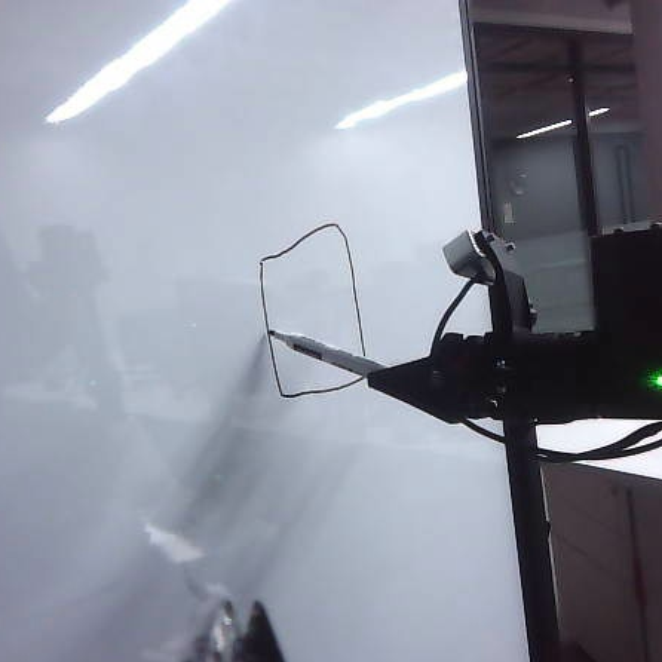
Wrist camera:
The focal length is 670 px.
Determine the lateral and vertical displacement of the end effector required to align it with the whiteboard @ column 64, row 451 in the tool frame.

left 15.2 cm; down 19.2 cm

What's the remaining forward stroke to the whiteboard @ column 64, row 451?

29.6 cm

